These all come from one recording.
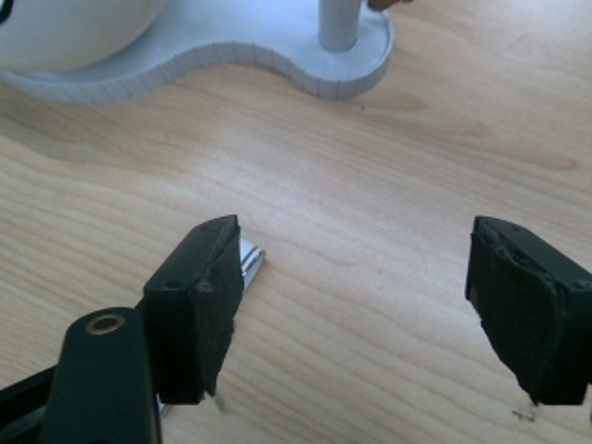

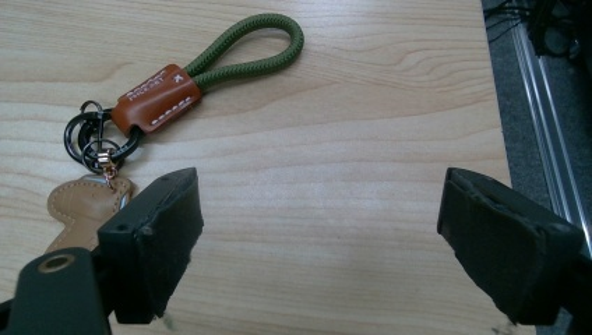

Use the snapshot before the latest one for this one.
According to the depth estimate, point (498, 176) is 19.5 centimeters from the camera.
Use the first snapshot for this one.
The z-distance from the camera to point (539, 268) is 7.2 centimeters.
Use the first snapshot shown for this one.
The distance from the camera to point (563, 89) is 20.5 centimeters.
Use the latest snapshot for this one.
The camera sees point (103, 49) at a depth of 15.9 centimeters.
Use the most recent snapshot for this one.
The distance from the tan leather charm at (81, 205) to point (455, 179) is 14.5 centimeters.
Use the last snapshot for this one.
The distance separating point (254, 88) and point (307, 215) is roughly 7.0 centimeters.
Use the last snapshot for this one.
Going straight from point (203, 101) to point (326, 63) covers 6.8 centimeters.
